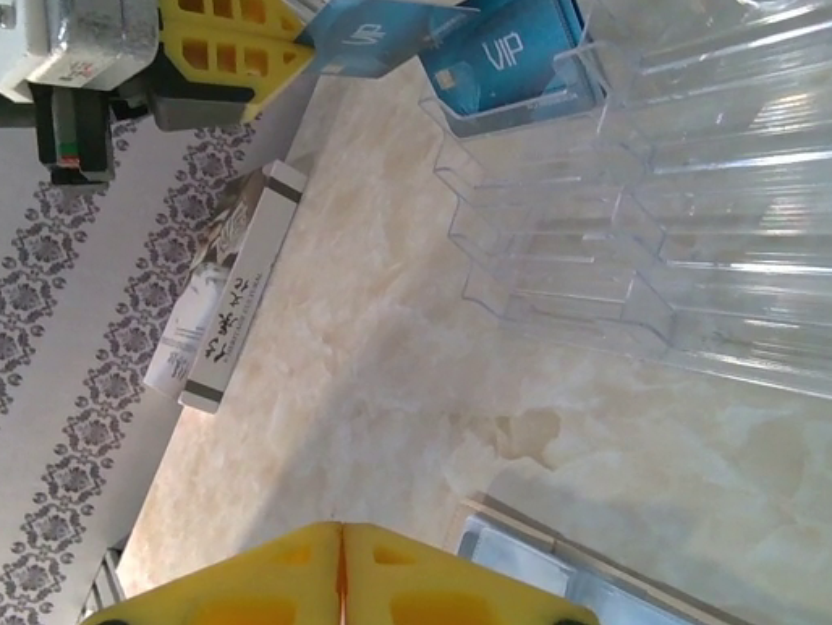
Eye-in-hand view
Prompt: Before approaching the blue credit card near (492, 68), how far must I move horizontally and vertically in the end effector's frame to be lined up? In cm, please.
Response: right: 6.4 cm, then up: 4.9 cm

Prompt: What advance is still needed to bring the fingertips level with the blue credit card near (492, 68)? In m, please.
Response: 0.216 m

